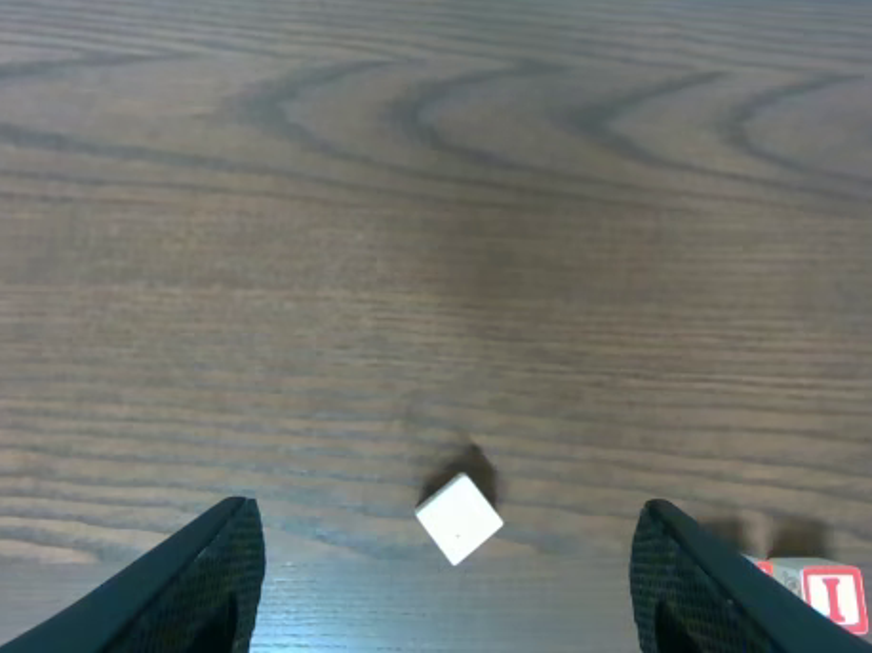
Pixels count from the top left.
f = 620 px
Question: A gripper heading camera-right to come level with the block at pixel x=825, y=583 halts here. Which error is this, overshot or stopped short?
Answer: stopped short

Question: Is the right half of the image free of the block at pixel x=825, y=583?
Answer: no

